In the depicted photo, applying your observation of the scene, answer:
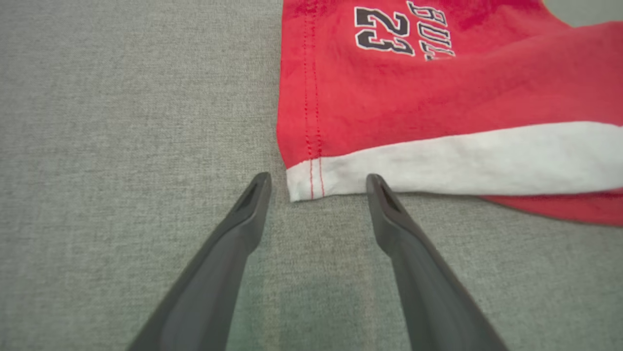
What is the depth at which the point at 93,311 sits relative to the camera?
86mm

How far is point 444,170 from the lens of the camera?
10.3 centimetres

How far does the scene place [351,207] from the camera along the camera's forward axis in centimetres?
11.2

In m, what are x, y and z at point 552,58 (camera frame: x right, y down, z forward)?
(0.124, -0.056, 0.115)

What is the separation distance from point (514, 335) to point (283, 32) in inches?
7.18

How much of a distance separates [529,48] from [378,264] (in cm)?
13.1

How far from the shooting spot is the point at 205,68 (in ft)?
0.44

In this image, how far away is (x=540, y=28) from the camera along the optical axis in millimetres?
150

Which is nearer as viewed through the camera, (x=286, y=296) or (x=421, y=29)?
(x=286, y=296)

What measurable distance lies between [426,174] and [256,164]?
0.256ft

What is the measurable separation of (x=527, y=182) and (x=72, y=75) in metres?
0.24

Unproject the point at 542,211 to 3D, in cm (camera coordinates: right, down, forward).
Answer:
(12.1, 2.3, 11.9)

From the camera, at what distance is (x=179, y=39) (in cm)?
14.3

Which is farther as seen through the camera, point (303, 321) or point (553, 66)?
point (553, 66)

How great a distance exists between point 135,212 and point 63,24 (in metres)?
0.15

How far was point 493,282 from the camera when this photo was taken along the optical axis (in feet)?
0.35

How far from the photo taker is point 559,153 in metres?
0.10

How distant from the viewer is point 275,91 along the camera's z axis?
13.3 centimetres

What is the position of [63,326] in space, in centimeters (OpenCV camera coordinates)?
(-9.4, 6.1, 8.3)

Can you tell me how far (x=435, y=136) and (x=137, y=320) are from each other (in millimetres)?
140

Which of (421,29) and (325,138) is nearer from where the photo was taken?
(325,138)
